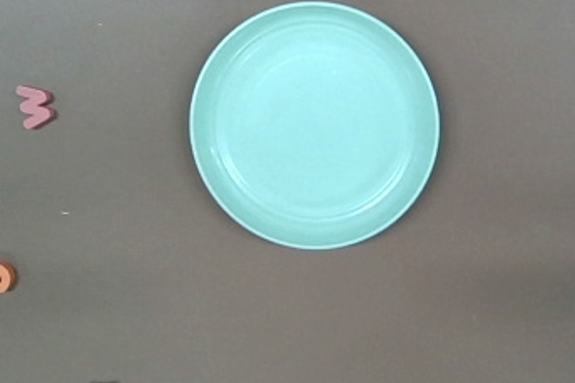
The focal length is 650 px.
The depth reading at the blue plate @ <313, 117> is 53.2 cm.
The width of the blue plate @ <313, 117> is 19.8 cm.
